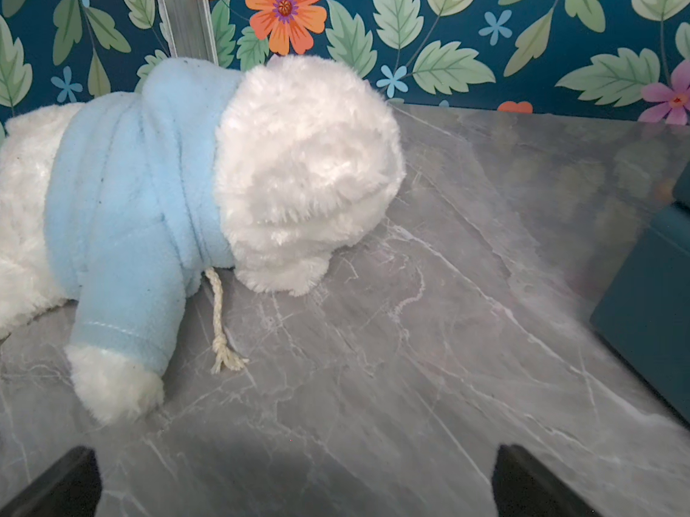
Question: How would you describe where the white plush toy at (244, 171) is, relative to the fingers, on all three gripper axes?
(a) 1.0in right, 1.3in up and 4.1in forward
(b) 1.0in right, 1.3in down and 4.1in forward
(c) 1.0in left, 1.3in down and 4.1in forward
(d) 1.0in left, 1.3in up and 4.1in forward
Answer: (d)

